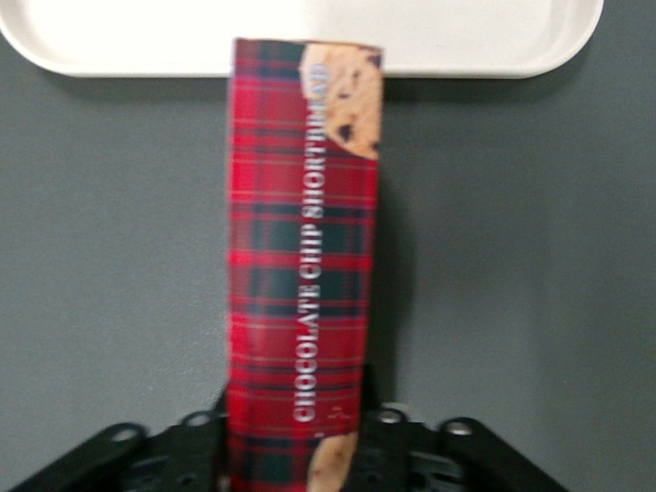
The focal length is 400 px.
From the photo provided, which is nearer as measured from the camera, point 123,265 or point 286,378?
point 286,378

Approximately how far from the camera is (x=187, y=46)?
0.596 ft

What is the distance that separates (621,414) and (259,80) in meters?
0.22

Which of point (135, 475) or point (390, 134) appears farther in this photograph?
point (390, 134)

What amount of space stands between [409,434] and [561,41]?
7.11 inches

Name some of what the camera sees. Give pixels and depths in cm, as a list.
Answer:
- tray [124, 36]: 18.2 cm
- red plaid box [303, 256]: 10.3 cm

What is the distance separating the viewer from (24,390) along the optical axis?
0.630 ft

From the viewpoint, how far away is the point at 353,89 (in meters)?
0.10

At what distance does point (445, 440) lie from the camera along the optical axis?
10.3 cm

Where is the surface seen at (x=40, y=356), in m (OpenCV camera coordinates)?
(-0.141, 0.051, 0.191)

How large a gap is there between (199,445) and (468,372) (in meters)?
0.13

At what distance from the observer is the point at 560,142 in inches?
7.24

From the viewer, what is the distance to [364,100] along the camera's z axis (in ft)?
0.33

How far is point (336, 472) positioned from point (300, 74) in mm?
107

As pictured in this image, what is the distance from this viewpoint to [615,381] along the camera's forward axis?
0.19 metres

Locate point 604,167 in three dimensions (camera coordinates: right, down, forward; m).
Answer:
(0.127, -0.039, 0.184)

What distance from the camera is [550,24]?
0.18m
